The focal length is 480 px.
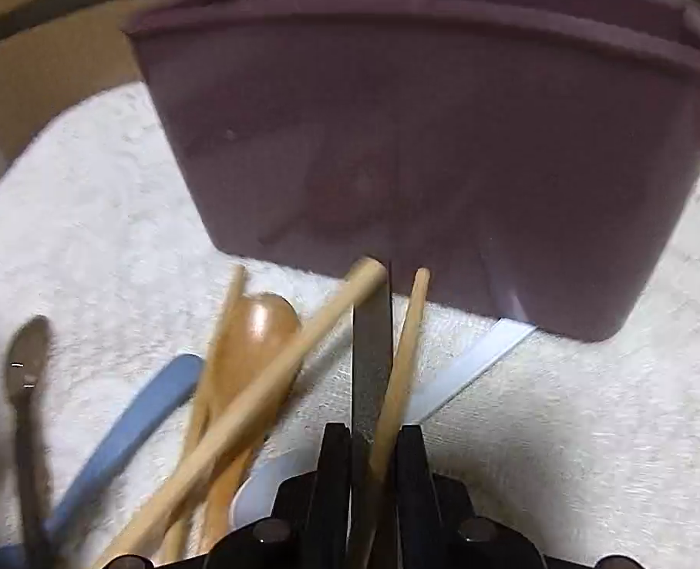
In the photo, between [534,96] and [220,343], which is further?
[220,343]

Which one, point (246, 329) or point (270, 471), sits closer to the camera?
point (270, 471)

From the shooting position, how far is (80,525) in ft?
0.413

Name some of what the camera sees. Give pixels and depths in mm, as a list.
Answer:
- wooden chopstick (405, 345): 148 mm
- white utensil (472, 368): 149 mm

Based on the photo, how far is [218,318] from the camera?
173 mm

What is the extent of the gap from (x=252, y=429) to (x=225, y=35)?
0.113 m

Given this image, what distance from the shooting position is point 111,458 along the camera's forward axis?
5.39 inches

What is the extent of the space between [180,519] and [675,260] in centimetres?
20.5

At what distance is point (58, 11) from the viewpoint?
0.289m

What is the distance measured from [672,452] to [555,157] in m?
0.099

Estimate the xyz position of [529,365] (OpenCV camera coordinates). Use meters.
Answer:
(0.059, 0.026, 0.146)

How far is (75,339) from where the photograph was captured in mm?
178

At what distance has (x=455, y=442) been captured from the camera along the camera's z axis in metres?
0.133

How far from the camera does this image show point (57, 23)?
0.955 feet

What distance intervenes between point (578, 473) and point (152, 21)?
18.3 centimetres

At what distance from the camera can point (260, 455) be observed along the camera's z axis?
13.7 centimetres

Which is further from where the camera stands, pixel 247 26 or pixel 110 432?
pixel 110 432

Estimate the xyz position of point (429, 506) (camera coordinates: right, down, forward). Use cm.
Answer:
(1.4, 4.1, 8.0)
